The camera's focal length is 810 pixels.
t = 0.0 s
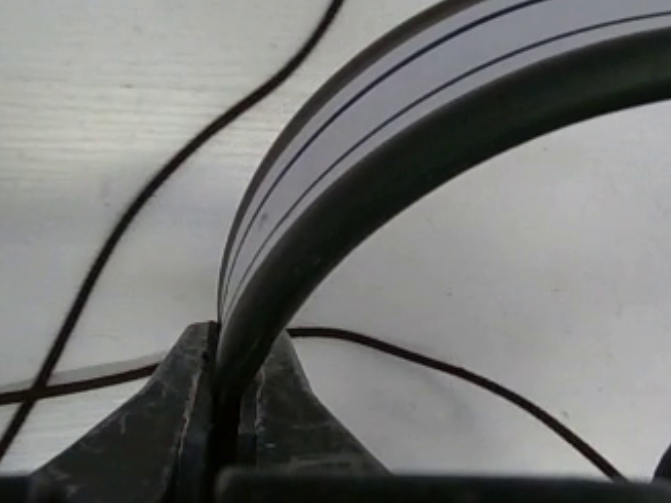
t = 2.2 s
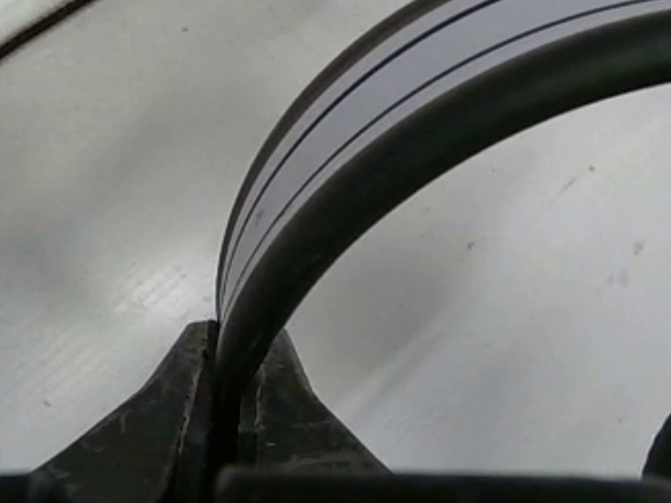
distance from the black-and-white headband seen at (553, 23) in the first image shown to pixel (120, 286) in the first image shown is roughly 24.6cm
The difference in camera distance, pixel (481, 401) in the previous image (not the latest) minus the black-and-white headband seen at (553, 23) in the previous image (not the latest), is 28.2cm.
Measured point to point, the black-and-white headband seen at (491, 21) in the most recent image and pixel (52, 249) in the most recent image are 18.3cm apart.
